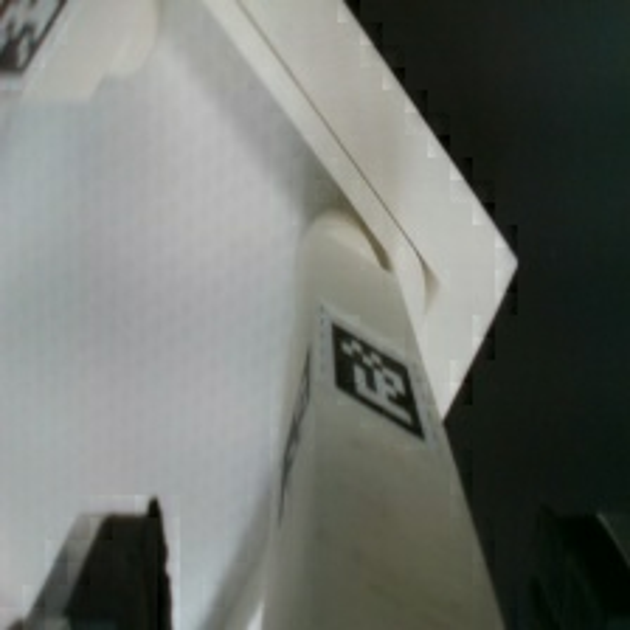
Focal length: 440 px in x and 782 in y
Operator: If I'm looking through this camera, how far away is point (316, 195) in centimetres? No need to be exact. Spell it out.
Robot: Eighteen centimetres
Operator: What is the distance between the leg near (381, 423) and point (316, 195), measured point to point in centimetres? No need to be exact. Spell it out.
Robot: Ten centimetres
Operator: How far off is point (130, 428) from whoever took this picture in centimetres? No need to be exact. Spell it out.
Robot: Nineteen centimetres
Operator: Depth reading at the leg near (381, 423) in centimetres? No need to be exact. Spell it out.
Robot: Nine centimetres
